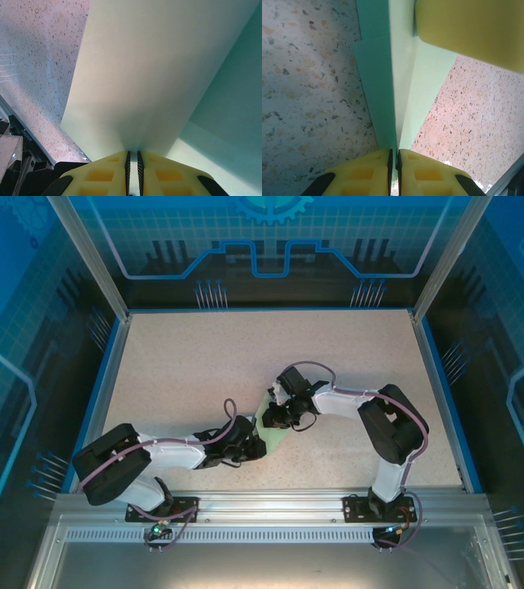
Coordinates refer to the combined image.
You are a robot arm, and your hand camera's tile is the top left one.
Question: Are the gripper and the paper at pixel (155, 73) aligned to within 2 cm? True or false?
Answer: False

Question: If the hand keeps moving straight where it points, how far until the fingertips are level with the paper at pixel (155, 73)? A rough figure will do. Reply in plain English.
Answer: The along-axis distance from the fingertips to the paper at pixel (155, 73) works out to 1 cm.

